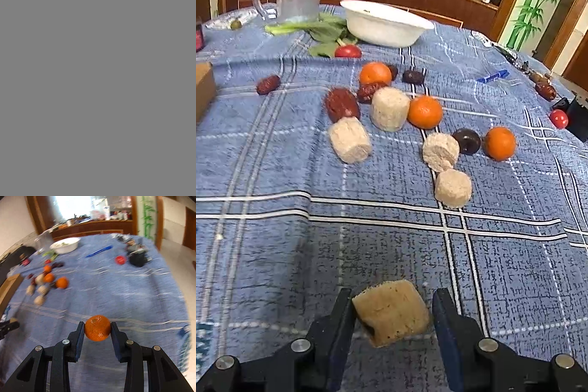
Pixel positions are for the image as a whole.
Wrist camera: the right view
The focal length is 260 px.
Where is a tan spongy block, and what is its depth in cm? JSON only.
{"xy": [392, 313], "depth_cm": 10.6}
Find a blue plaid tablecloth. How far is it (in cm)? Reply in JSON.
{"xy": [501, 264], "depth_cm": 17.1}
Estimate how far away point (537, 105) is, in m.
0.32
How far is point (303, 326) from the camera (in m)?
0.12
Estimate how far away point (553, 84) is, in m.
0.42
